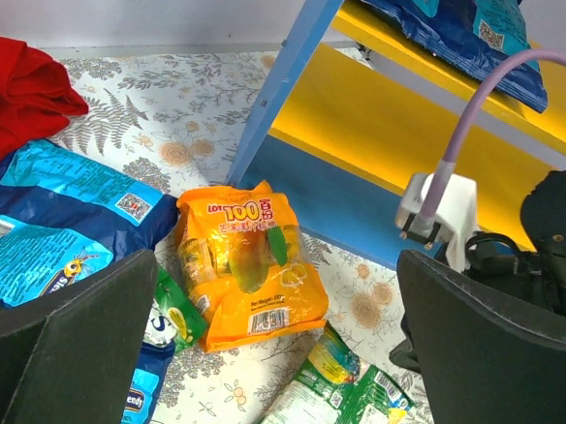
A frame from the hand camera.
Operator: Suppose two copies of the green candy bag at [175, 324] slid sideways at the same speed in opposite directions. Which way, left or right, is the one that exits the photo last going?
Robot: right
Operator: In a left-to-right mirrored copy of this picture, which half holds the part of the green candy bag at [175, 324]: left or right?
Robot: right
